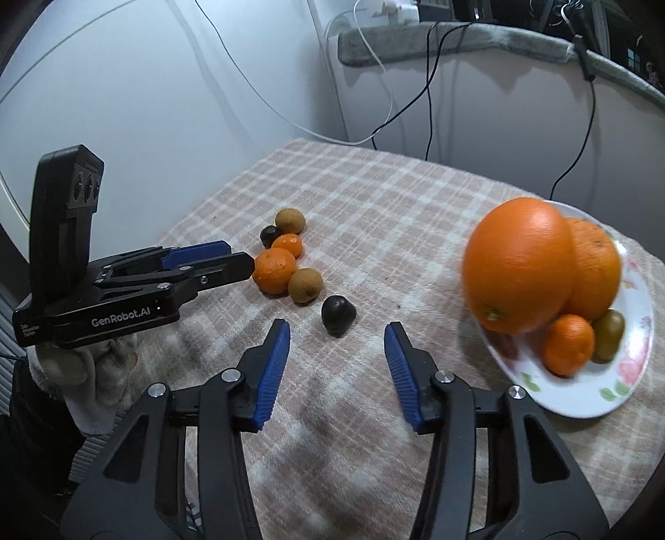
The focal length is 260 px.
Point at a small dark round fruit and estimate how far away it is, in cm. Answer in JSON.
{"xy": [338, 312], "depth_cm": 16.5}
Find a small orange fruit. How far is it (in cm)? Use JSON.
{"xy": [275, 265], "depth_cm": 19.7}
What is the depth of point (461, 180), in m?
0.26
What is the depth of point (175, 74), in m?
0.25
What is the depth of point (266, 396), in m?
0.07
